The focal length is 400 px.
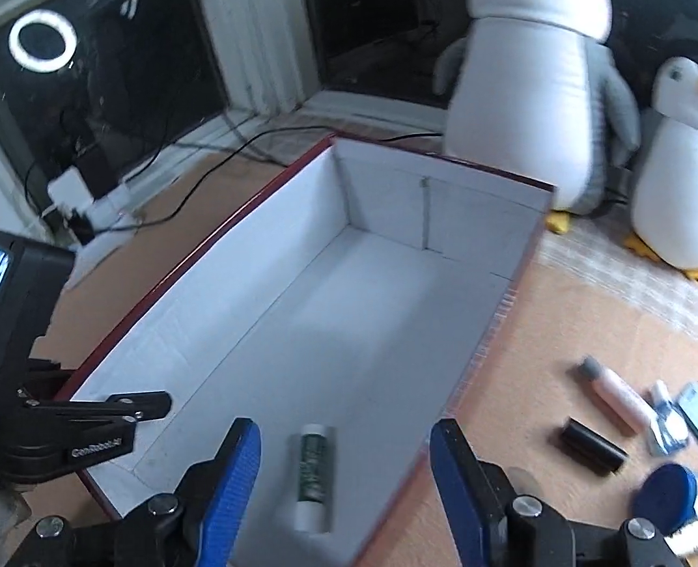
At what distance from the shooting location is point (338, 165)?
343 millimetres

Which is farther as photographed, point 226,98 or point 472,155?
point 226,98

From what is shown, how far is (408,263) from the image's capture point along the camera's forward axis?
353mm

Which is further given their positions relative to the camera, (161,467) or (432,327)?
(432,327)

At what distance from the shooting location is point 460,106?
14.37 inches

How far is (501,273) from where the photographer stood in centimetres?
32.4

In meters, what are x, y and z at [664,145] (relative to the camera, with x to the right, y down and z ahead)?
(0.281, -0.133, 0.263)

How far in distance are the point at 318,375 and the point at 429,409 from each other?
0.279 ft

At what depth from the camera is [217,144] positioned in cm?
58.8

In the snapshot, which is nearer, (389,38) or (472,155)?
(472,155)

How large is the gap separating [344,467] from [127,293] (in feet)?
0.97

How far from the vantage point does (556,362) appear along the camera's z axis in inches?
10.60

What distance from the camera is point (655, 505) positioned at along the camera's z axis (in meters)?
0.16

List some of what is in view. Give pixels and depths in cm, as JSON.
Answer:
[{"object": "black cylinder", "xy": [593, 446], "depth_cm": 20.9}, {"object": "round blue lid", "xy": [665, 491], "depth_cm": 16.1}, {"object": "pink tube", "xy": [619, 394], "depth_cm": 22.5}]

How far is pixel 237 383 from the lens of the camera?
29.3 cm

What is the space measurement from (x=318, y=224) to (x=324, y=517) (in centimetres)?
24.1

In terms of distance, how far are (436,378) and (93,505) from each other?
28.5 cm

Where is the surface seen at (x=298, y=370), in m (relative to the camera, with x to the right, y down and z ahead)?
(-0.038, 0.065, 0.295)
